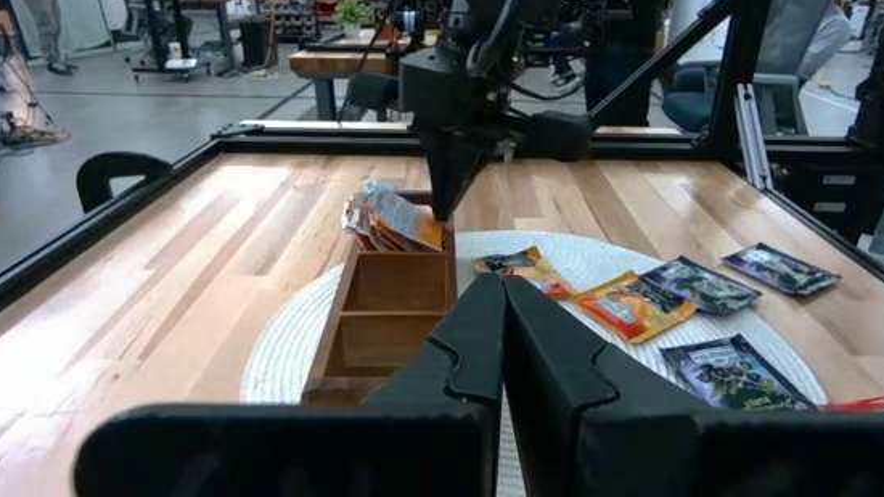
Measured sideways from the fingers, the position of the wooden box near column 399, row 290 is 0.057 metres to the left.
The wooden box near column 399, row 290 lies ahead of the gripper tips, along the gripper axis, by 0.242 metres.
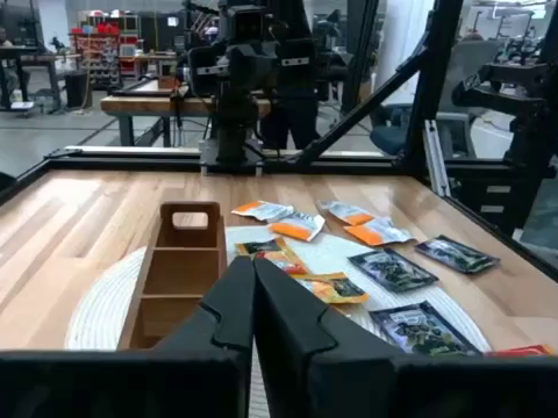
Measured sideways from the fingers, the position of the wooden box near column 183, row 266 is 0.052 metres to the left.
The wooden box near column 183, row 266 lies ahead of the gripper tips, along the gripper axis, by 0.242 metres.
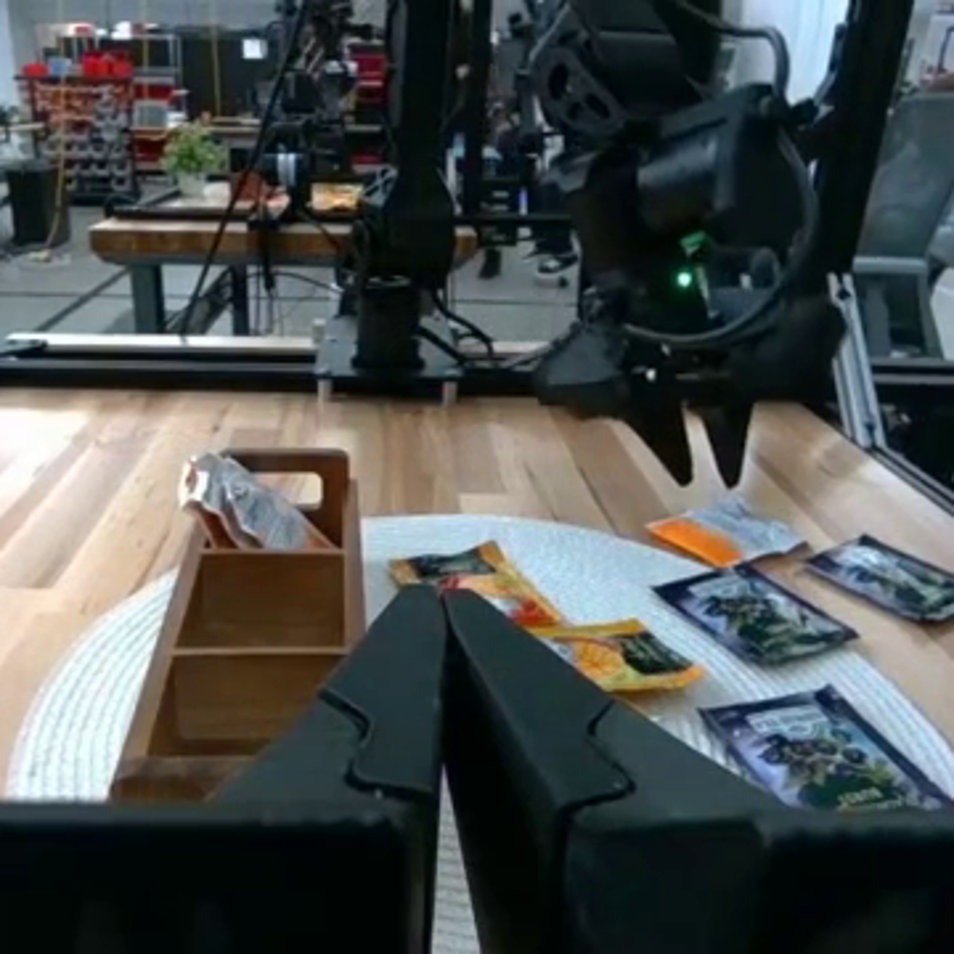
Measured sideways from the fingers, the position of the wooden box near column 266, row 610 is 0.059 metres to the left.
The wooden box near column 266, row 610 lies ahead of the gripper tips, along the gripper axis, by 0.242 metres.
